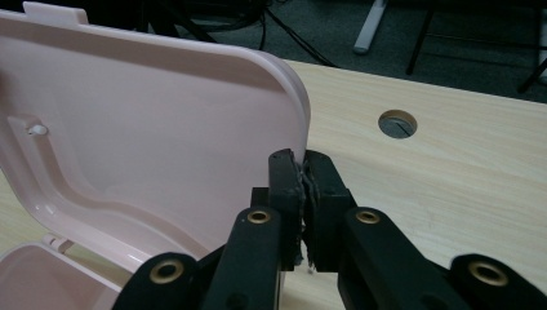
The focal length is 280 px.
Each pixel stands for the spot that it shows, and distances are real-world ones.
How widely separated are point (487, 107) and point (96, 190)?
45.5 centimetres

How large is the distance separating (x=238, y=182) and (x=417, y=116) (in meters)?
0.313

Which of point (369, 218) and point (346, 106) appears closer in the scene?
point (369, 218)

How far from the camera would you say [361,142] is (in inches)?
14.51

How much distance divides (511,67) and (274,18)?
1150 millimetres

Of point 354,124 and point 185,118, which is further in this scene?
point 354,124

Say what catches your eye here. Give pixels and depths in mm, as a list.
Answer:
- lid (161,129): 167 mm

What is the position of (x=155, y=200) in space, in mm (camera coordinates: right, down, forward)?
(-81, 32, 192)

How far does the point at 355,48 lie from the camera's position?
4.400 feet

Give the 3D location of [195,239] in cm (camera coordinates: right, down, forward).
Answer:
(-5.4, 6.0, 19.7)

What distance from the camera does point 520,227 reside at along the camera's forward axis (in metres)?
0.287

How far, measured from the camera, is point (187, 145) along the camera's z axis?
0.164m

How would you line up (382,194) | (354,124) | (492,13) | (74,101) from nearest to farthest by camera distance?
(74,101)
(382,194)
(354,124)
(492,13)

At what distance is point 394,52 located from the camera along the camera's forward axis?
4.360ft

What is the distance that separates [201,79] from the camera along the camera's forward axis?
12.9 cm

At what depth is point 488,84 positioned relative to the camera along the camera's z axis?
1.157m

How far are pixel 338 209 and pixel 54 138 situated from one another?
0.216 m

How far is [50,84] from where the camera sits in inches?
7.14
